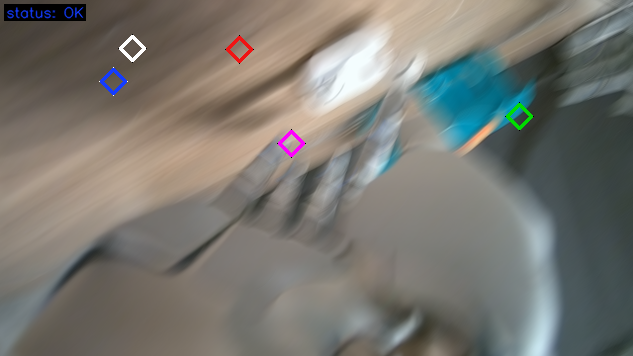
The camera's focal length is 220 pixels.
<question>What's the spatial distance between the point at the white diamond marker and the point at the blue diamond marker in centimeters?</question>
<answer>approximately 2.1 cm</answer>
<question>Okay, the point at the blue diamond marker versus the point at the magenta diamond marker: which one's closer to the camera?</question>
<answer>the point at the blue diamond marker</answer>
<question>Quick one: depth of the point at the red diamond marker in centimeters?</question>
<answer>approximately 11.7 cm</answer>
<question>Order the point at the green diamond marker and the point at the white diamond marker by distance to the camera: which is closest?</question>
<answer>the point at the white diamond marker</answer>
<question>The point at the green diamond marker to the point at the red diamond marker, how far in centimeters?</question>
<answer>approximately 78.0 cm</answer>
